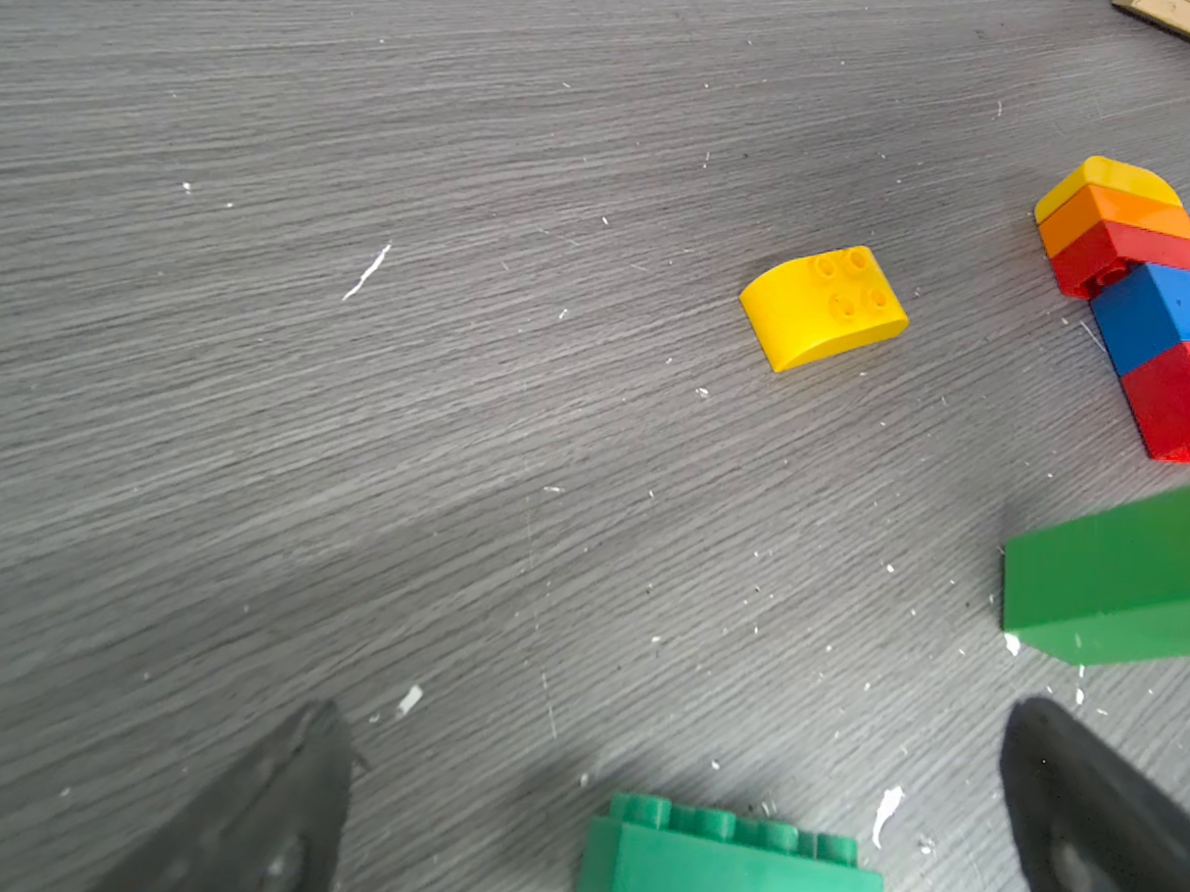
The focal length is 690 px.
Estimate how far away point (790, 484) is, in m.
0.230
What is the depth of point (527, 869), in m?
0.160
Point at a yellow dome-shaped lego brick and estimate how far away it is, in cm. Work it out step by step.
Location: (820, 304)
Edge pixels: (809, 257), (838, 353)
Size in pixels = sqrt((838 - 809)**2 + (353 - 257)**2) = 100 px
Physical size ~ 3.4 cm
Distance from the camera = focal length * physical size / size in pixels = 690 * 3.4 / 100 = 23.5 cm
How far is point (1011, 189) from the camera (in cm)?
35.6
